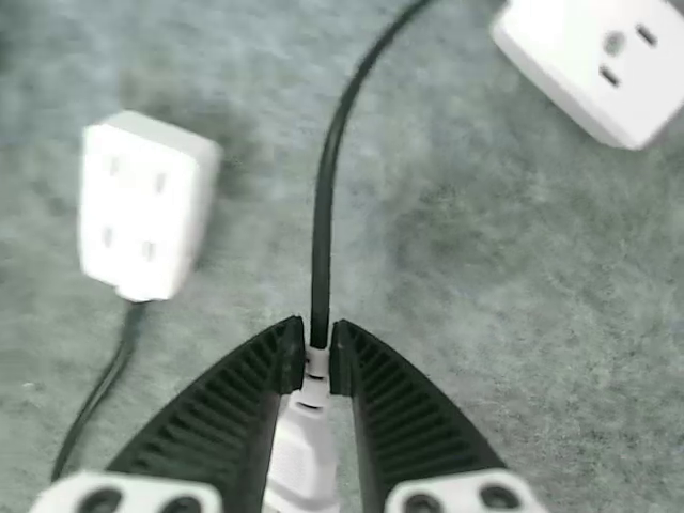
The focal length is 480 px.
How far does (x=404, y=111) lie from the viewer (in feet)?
0.473

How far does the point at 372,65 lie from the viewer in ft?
0.458

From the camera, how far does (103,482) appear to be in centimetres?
7.2

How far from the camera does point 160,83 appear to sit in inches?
5.55

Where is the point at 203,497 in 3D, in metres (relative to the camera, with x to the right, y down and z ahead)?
(-0.022, 0.036, 0.072)

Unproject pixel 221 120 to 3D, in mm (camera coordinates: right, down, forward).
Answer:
(-39, -41, 145)

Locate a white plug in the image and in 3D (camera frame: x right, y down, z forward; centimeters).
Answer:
[301, 433], at (-1.3, 4.7, 12.8)

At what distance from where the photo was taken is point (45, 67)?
5.49 inches

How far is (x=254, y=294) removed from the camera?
0.541 feet

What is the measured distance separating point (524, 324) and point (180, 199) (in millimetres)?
120

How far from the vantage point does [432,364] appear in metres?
0.175

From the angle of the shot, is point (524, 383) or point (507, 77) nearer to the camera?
point (507, 77)

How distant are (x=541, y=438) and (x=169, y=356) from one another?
0.469 ft

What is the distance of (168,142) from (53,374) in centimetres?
10.5

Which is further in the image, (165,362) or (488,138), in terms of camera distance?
(165,362)

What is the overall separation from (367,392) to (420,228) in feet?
0.226

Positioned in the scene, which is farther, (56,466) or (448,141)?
(56,466)

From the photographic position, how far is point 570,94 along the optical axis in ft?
0.416
